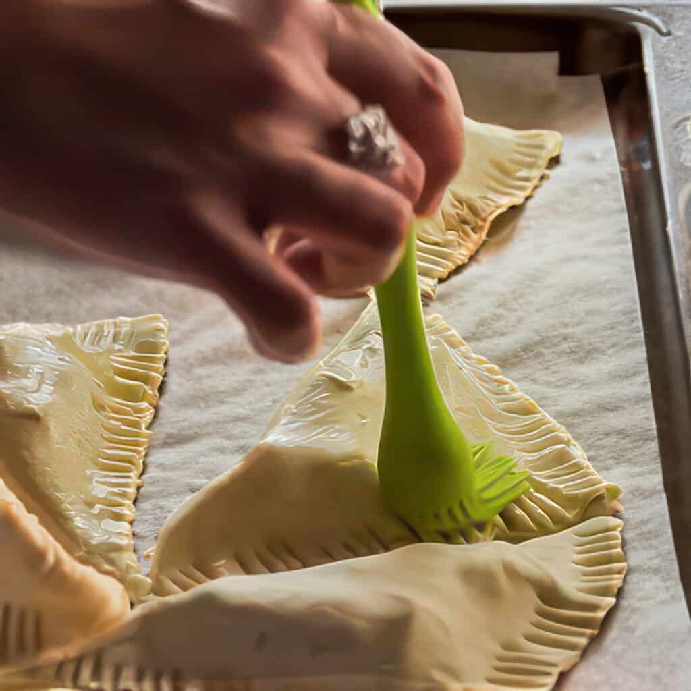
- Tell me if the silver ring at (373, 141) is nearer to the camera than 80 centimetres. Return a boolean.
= true
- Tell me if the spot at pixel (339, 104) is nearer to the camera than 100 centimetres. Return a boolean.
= true
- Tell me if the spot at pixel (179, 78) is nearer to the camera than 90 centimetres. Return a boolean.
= true
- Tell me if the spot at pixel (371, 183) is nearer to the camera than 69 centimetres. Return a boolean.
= true
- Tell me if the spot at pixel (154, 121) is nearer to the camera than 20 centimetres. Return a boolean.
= false
